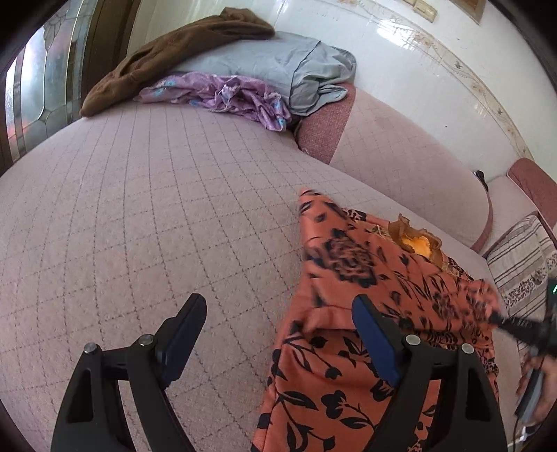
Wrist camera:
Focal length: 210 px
Euclidean the pink quilted sofa seat at 146,215–the spot at 332,79	19.7 inches.
viewer distance to the grey pillow at 278,66	14.1 inches.
the crumpled purple garment at 226,95 ↔ the grey pillow at 278,66 distance	5.3 inches.
the spot at 274,150 ↔ the spot at 406,87 distance	25.9 inches.
the crumpled purple garment at 226,95 camera range	14.8 inches.
distance camera to the pink quilted sofa seat at 146,215	7.5 inches.
deeper object, the spot at 332,79 vs the spot at 406,87	The spot at 406,87.
farther target (the spot at 228,184, the spot at 234,266)	The spot at 228,184.
